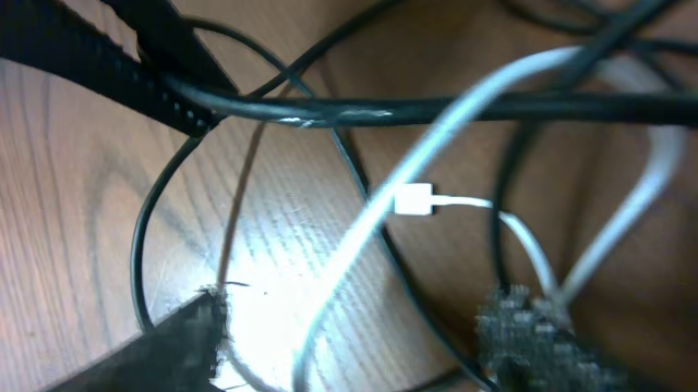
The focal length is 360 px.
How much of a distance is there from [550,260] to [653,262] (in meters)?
0.03

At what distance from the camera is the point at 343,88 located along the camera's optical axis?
0.582 ft

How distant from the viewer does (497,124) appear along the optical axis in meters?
0.15

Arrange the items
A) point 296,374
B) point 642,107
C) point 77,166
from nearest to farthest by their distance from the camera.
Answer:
point 642,107 → point 296,374 → point 77,166

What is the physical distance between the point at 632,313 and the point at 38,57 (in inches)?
7.33

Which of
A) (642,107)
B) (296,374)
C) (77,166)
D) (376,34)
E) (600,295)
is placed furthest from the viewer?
(77,166)

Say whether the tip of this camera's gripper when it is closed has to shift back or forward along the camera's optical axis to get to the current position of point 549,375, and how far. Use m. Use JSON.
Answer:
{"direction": "back", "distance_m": 0.035}

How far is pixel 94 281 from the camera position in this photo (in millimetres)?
195

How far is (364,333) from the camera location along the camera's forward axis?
0.496ft

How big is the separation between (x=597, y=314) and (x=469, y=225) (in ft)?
0.18

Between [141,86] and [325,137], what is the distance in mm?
101

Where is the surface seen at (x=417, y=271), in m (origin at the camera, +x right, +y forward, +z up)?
(0.030, 0.150, -0.033)

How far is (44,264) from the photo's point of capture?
20.8cm

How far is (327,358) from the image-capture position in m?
0.15

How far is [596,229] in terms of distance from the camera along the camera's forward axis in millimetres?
136

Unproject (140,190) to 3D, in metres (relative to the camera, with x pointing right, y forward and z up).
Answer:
(-0.117, 0.200, 0.002)

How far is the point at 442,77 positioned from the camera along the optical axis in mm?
165

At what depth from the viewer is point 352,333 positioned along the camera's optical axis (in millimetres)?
152

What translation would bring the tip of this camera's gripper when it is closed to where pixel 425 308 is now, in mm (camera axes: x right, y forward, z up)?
(33, 52, -13)

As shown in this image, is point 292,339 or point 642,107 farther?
point 292,339

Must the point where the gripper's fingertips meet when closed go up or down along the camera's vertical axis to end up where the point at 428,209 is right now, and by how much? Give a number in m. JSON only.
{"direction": "up", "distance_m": 0.028}

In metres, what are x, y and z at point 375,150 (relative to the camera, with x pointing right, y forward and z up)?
(0.014, 0.166, 0.020)

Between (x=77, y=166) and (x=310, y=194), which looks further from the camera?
(x=77, y=166)

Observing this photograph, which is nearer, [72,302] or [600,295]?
[600,295]

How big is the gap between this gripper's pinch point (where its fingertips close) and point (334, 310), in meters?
0.06

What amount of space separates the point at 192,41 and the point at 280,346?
130 millimetres

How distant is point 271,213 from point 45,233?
0.498ft
